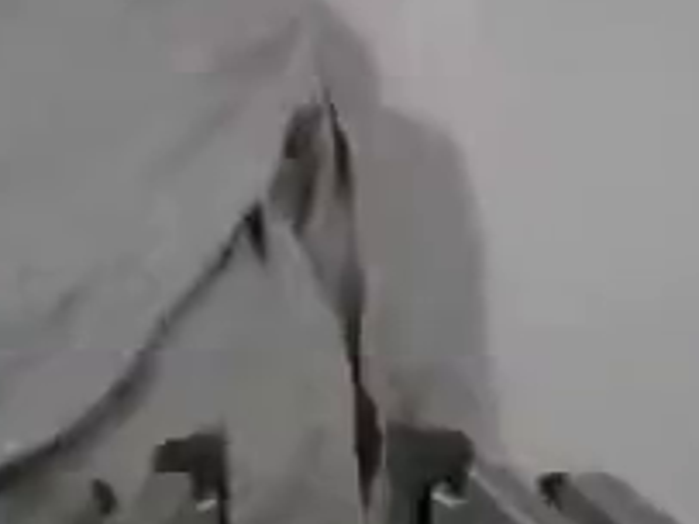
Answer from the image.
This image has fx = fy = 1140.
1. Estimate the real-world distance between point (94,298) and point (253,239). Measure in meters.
0.054 metres
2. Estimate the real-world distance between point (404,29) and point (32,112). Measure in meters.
0.157 metres
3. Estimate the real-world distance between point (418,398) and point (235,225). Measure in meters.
0.089 metres
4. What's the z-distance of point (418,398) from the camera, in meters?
0.321 metres
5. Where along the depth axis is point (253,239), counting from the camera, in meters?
0.369 metres
